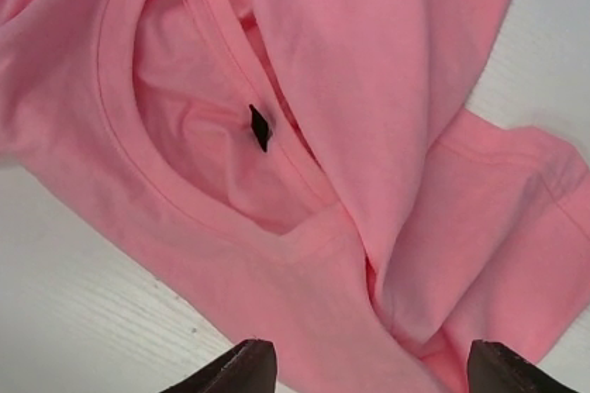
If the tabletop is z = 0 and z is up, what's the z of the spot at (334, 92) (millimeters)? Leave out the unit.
30
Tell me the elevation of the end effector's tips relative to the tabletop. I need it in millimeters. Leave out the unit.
156
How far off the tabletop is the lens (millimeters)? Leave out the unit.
302
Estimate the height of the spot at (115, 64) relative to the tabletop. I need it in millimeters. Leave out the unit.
27
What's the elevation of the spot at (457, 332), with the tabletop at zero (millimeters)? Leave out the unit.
16
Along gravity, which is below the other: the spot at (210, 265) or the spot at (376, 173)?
spot at (210, 265)
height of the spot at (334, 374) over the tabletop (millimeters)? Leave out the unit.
19
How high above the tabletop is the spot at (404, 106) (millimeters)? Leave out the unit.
40
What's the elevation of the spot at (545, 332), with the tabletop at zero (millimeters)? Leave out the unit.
0
